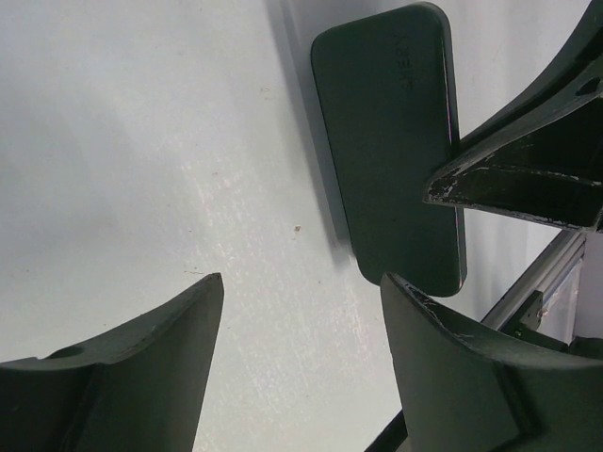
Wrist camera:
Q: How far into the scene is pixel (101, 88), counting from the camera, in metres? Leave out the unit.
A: 0.154
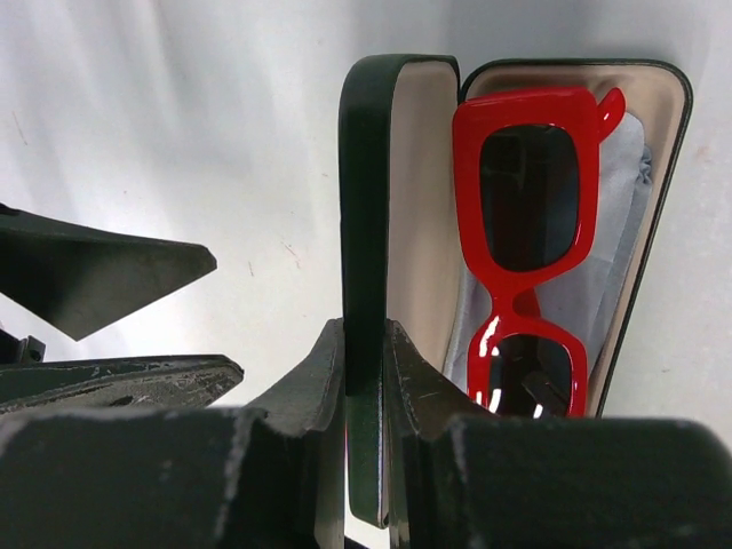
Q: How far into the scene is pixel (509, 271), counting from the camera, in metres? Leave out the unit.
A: 0.172
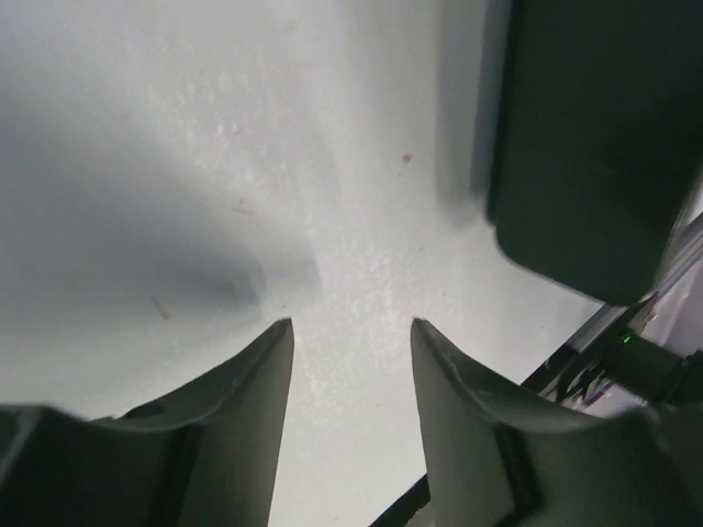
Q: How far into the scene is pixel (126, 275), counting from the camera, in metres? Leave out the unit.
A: 0.118
